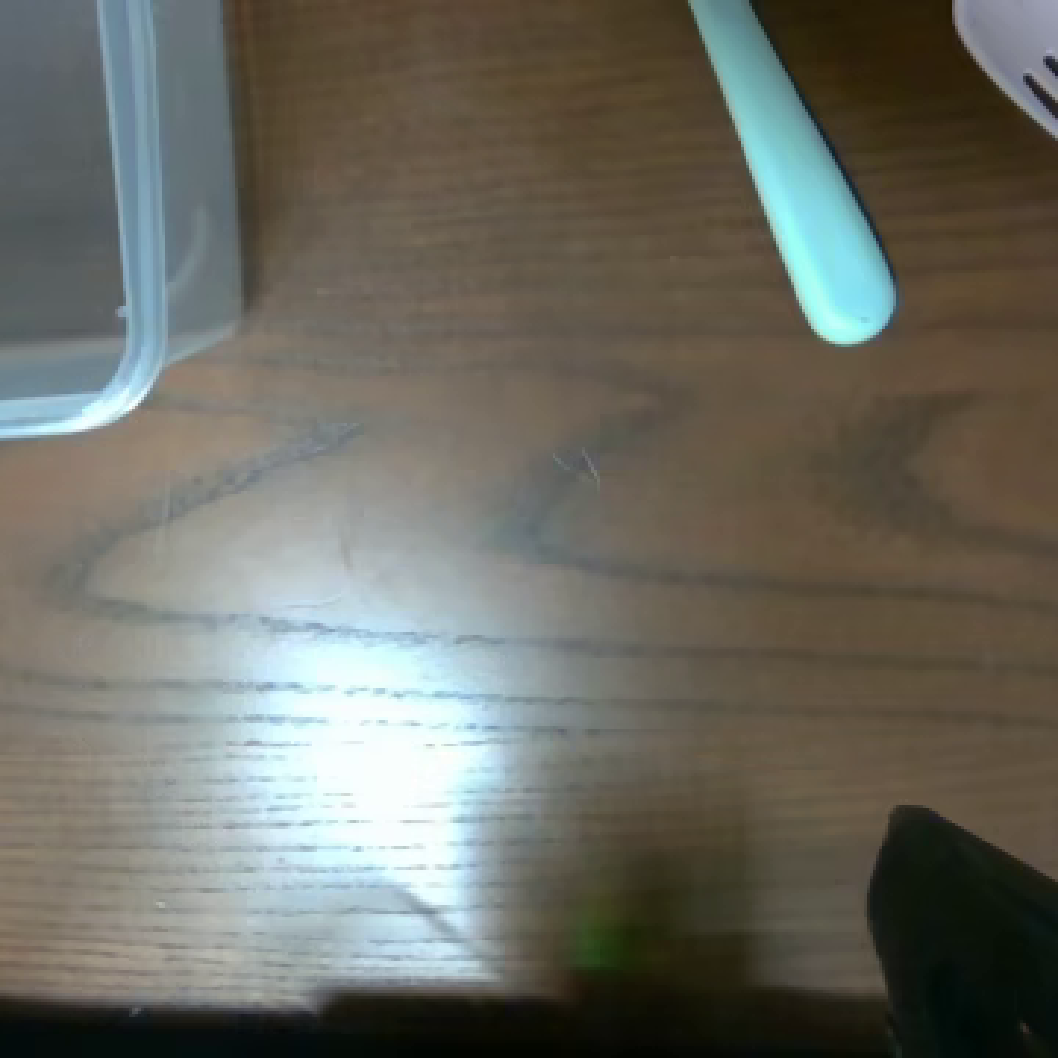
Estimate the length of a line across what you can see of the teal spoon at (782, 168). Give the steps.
True span ≈ 1.9 cm
Opposite edges: (754, 181), (827, 150)
Apparent span = √((827 − 754)² + (181 − 150)²) = 79 px
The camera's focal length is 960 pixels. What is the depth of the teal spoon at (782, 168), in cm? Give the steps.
Distance = focal length × true span ÷ apparent span = 960 × 1.9 ÷ 79 = 23.1 cm
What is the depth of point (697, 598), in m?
0.27
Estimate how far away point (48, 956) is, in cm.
32.8
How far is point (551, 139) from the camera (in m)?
0.24
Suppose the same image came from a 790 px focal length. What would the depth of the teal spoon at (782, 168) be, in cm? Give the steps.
Distance = focal length × true span ÷ apparent span = 790 × 1.9 ÷ 79 = 19.0 cm
